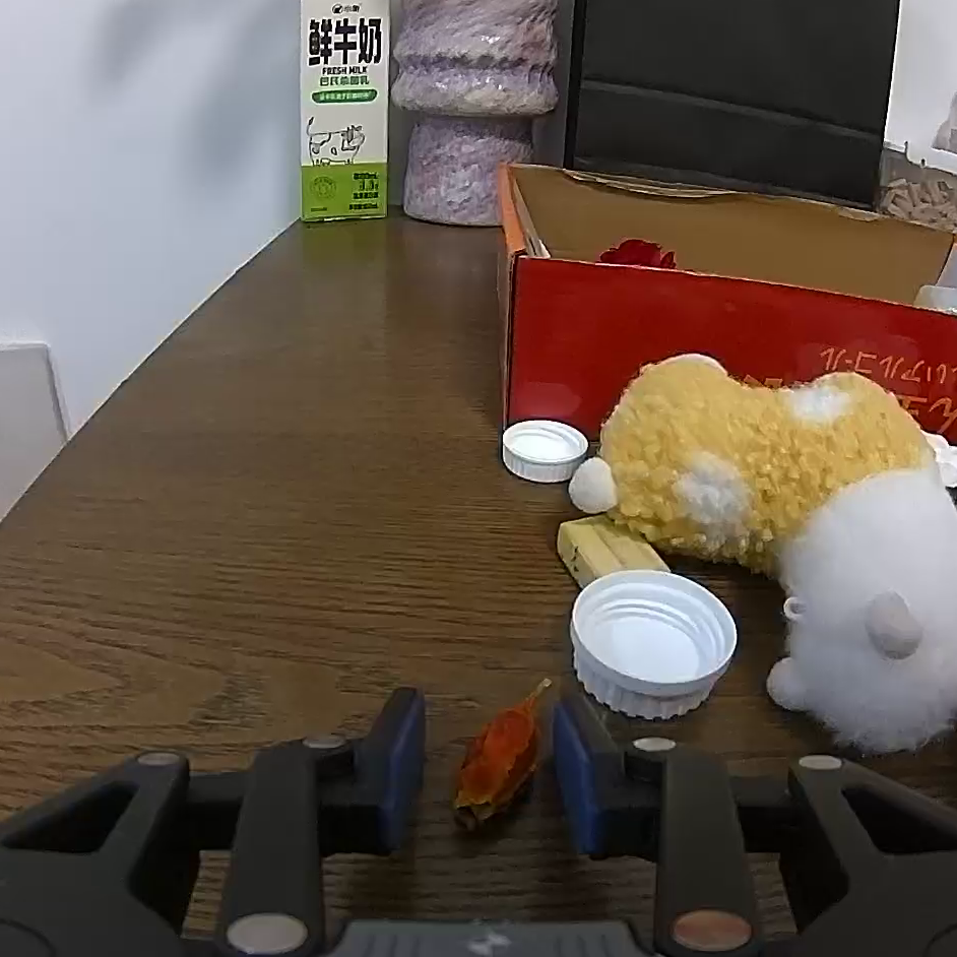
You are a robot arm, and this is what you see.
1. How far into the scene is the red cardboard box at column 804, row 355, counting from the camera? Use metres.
Approx. 0.262 m.
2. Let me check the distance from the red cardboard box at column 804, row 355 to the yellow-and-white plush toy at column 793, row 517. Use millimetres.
Approx. 98 mm.
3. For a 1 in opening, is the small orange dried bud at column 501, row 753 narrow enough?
Yes.
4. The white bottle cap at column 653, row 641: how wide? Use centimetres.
Approx. 3.9 cm.
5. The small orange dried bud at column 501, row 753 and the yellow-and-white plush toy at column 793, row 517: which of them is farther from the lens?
The yellow-and-white plush toy.
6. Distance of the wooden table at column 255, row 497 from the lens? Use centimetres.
Approx. 25.0 cm.
